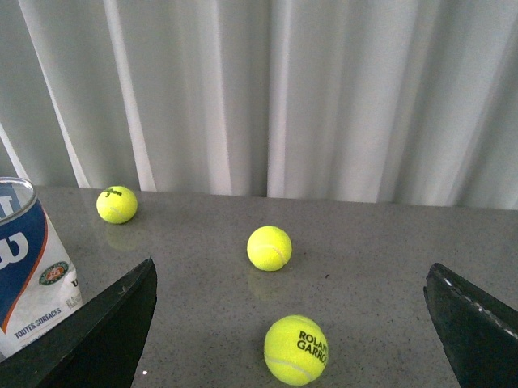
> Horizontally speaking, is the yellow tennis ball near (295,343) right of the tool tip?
yes
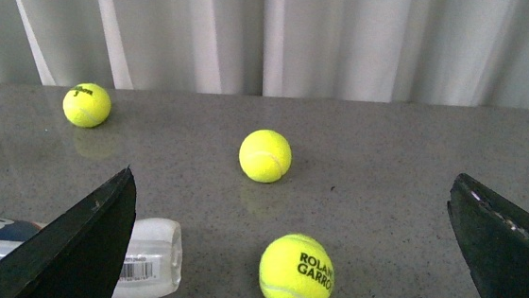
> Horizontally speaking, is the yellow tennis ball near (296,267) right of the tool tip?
yes
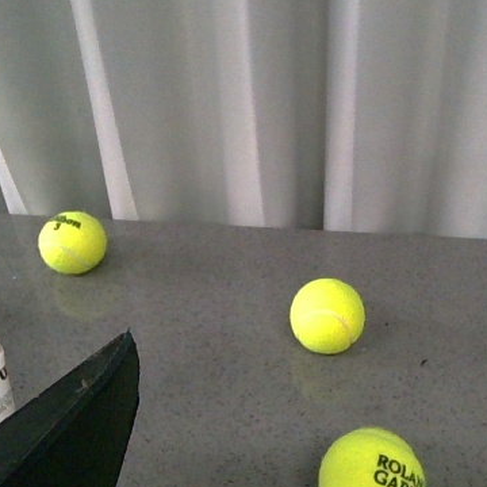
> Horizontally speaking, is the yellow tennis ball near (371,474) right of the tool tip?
yes
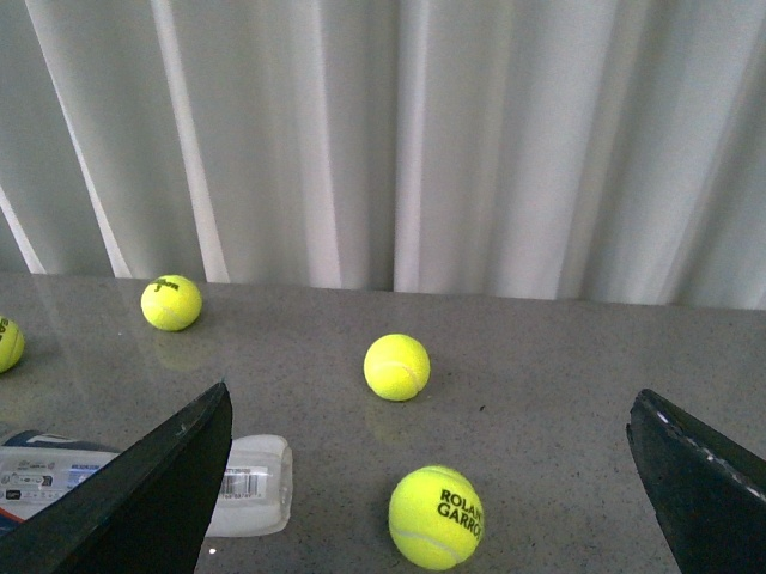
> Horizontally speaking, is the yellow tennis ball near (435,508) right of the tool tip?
yes
